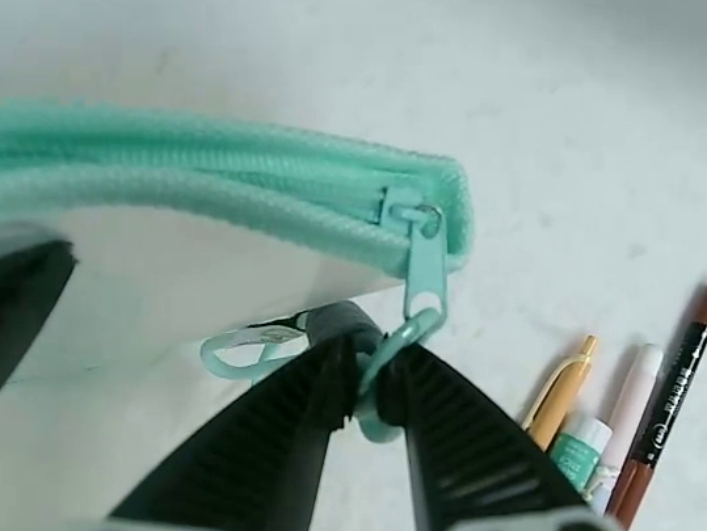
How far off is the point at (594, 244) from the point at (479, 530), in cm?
25.0 cm.
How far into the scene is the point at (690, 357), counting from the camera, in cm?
30.0 cm.
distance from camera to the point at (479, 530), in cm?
8.0 cm.
